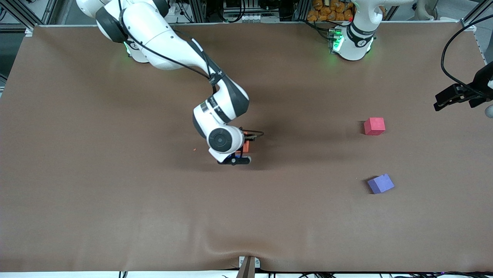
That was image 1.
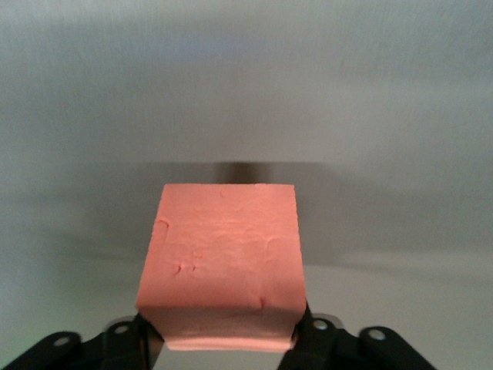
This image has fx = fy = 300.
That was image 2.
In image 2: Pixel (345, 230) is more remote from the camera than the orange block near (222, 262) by 3in.
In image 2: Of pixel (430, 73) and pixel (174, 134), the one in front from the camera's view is pixel (430, 73).
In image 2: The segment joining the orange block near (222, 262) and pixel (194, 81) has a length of 4in.
